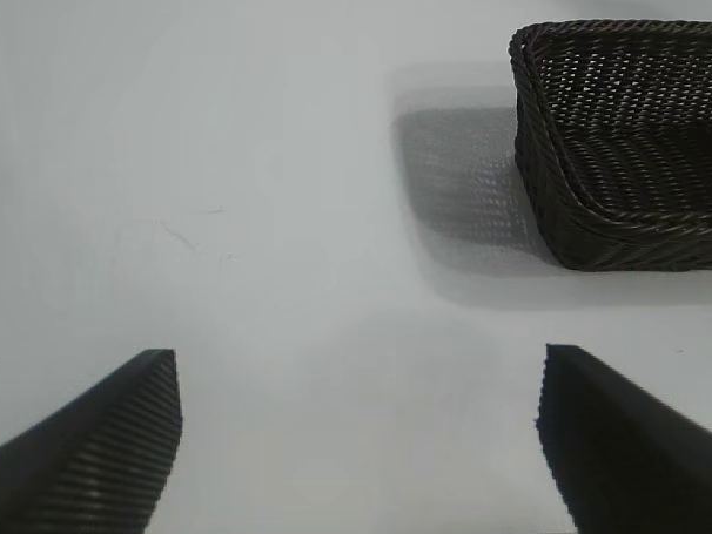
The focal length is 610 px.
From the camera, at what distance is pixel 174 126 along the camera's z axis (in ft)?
1.653

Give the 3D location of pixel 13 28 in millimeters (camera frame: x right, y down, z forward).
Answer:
(-320, -223, 570)

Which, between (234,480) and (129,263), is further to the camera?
(129,263)

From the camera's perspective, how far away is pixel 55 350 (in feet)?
1.239

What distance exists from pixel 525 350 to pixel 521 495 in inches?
3.64

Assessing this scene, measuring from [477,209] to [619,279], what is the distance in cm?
11.3

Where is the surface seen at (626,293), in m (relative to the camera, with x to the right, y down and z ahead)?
(0.189, 0.019, 0.424)

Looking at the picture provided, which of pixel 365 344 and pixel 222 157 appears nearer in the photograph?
pixel 365 344

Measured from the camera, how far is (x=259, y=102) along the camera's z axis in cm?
52.8

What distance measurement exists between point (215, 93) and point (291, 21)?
0.130m

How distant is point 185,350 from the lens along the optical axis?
1.255 feet

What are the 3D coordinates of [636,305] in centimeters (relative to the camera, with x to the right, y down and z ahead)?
(19.3, 2.7, 41.8)

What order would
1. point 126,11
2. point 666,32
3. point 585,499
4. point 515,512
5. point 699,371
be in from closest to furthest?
point 585,499
point 515,512
point 699,371
point 666,32
point 126,11

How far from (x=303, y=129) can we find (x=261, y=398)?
0.242m

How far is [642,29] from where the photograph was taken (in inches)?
17.86

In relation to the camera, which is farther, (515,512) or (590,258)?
(590,258)

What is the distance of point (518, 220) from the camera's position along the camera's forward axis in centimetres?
46.1

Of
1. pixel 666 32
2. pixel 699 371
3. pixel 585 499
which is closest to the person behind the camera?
pixel 585 499

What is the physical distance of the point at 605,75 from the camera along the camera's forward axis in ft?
1.567

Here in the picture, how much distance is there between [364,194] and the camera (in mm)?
470

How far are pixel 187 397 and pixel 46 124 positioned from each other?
27.8 cm

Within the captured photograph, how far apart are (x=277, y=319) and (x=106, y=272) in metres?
0.122

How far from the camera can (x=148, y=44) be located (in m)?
0.567
